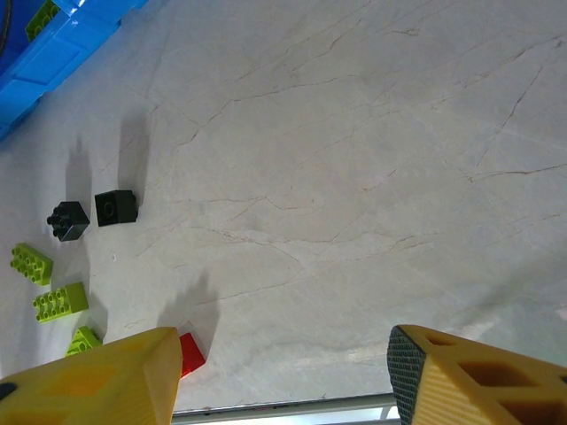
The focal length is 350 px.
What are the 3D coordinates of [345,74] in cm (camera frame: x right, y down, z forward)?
(4.6, -9.8, 24.4)

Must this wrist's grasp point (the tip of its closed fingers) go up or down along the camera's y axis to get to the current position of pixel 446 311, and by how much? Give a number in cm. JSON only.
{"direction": "down", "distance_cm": 2.8}

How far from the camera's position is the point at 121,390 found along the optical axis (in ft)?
0.20

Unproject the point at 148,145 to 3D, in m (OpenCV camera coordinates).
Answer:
(-0.125, -0.065, 0.332)

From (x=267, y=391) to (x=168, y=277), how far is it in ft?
0.44

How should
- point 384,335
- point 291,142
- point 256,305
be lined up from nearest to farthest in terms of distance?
point 384,335
point 291,142
point 256,305

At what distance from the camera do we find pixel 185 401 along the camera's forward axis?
1.073ft

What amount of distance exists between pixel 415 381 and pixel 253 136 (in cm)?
23.1

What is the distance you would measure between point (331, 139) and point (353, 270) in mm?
95

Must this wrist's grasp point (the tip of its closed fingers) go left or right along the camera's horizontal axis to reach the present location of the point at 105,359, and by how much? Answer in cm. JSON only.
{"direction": "left", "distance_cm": 3.7}

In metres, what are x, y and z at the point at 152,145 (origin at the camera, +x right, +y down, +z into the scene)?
(-0.120, -0.065, 0.329)

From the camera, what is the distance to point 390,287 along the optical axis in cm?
23.7

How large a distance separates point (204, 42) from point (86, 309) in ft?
1.01

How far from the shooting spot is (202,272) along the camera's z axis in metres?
0.31

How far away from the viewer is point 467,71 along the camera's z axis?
210 millimetres

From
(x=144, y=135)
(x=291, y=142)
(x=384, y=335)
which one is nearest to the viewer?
(x=384, y=335)

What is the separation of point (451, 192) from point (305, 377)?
17.4cm

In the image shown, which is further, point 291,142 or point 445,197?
point 291,142

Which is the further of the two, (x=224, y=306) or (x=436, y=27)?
(x=224, y=306)

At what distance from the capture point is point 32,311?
43.5cm

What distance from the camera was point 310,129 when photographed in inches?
10.14

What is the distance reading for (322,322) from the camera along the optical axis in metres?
0.26

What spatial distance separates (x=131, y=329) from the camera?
1.164ft

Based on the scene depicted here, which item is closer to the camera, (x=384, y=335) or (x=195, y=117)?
(x=384, y=335)

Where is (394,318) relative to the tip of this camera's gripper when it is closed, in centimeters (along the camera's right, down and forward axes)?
(7.7, 3.7, 14.4)

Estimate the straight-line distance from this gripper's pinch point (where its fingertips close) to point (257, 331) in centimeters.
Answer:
20.5

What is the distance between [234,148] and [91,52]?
0.20 metres
